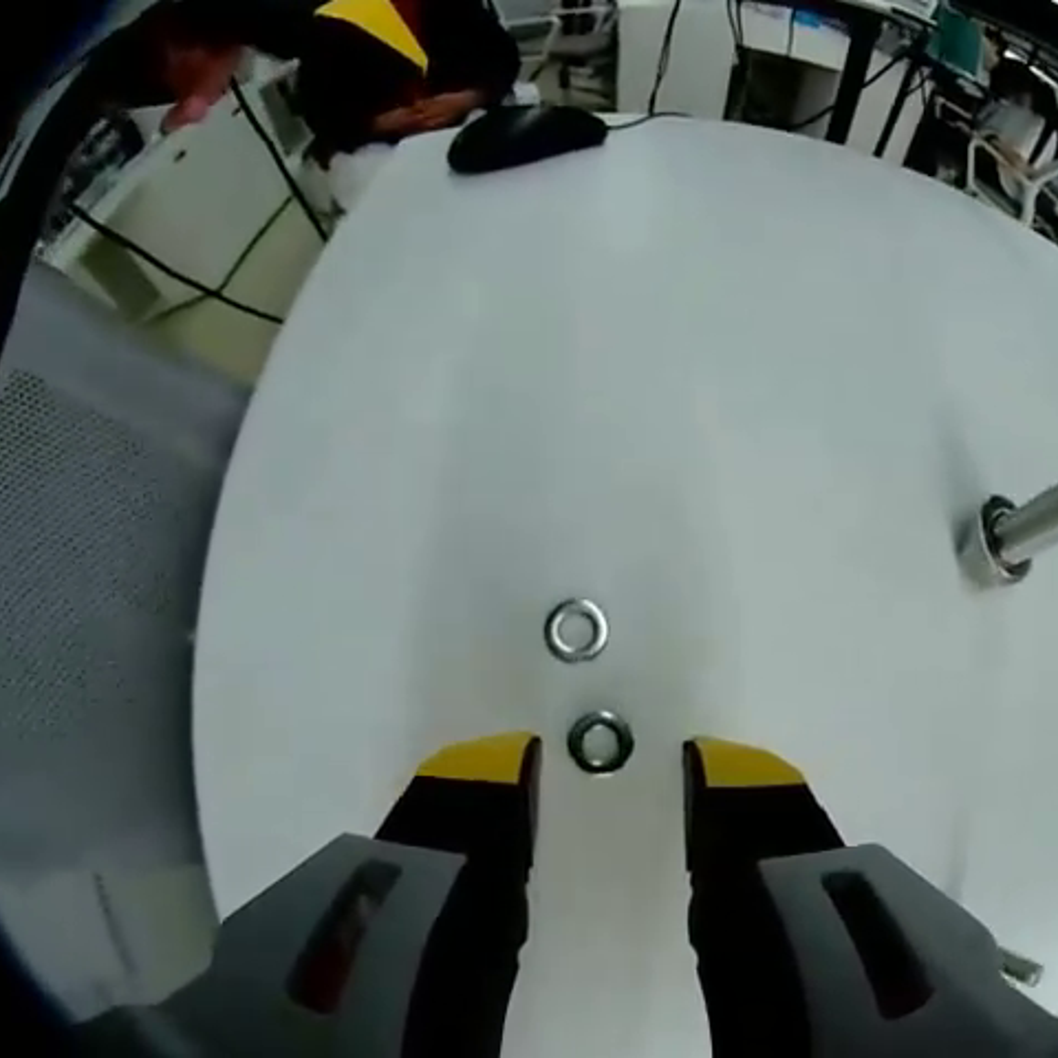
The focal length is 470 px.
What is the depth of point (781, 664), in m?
0.136
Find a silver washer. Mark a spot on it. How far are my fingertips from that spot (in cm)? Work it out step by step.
Where the fingertips would meet: pixel (605, 753), depth ≈ 12.5 cm
Silver washer: pixel (583, 611), depth ≈ 14.2 cm
Forward = object depth − fingertip depth = 14.2 − 12.5 = 1.7 cm
Right of the fingertips ≈ -0.7 cm
Down from the fingertips ≈ -4.0 cm
Distance = √(forward² + right² + down²) = √(1.7² + (-0.7)² + (-4.0)²) = 4.4 cm
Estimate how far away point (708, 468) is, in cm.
15.8
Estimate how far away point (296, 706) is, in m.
0.132
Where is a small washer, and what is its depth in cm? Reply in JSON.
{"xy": [607, 721], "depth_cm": 13.1}
